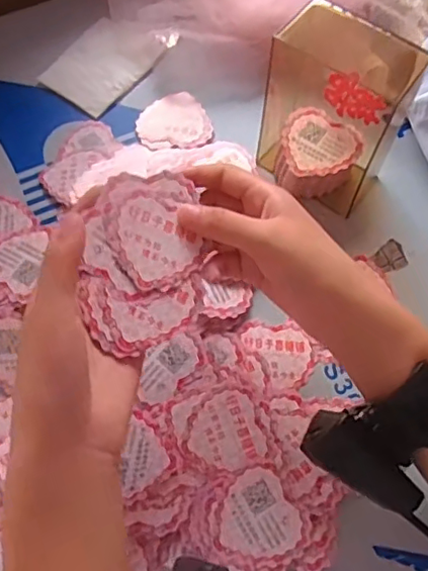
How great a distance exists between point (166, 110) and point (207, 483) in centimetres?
30.9

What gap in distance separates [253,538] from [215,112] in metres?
0.345

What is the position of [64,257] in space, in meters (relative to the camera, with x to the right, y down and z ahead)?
(-0.073, -0.014, 0.287)

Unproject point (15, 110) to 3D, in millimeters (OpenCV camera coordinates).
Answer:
(-172, -152, 500)

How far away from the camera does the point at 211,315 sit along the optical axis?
423 millimetres

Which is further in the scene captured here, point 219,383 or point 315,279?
point 219,383

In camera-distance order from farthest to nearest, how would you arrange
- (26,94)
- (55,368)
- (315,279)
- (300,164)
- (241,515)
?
(26,94) → (300,164) → (241,515) → (315,279) → (55,368)

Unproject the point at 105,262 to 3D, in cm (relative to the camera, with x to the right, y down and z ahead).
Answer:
(-6.0, -1.3, 32.8)

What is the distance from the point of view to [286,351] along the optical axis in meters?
0.426

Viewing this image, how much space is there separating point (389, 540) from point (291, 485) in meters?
0.069

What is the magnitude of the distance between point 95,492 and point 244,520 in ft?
0.412

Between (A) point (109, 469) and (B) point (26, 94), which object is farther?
(B) point (26, 94)

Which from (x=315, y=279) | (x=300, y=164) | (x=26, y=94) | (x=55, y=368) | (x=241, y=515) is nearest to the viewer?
(x=55, y=368)

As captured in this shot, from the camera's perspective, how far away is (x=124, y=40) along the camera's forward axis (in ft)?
1.713

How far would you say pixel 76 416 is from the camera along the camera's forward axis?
0.278m

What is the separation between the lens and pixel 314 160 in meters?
0.441

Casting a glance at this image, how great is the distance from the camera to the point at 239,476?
38.0cm

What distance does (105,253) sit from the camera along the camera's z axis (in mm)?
328

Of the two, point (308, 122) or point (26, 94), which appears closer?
point (308, 122)

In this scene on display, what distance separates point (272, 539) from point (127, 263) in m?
0.193

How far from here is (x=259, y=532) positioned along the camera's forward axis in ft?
1.220

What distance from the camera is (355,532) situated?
0.380 meters

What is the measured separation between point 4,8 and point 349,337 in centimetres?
45.4
